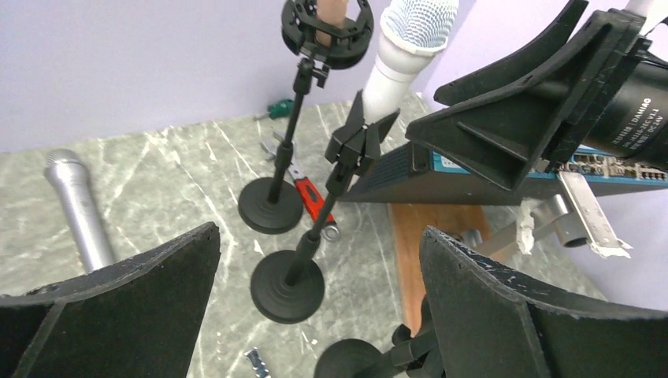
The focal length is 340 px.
**Question:** To center the gripper on the stand at [286, 279], go left or right?
**Answer:** The stand at [286, 279]? left.

**Question:** In the approach direction, what's the distance between the fingertips and the stand at [286, 279]? No need to be exact.
**Answer:** 0.12 meters.

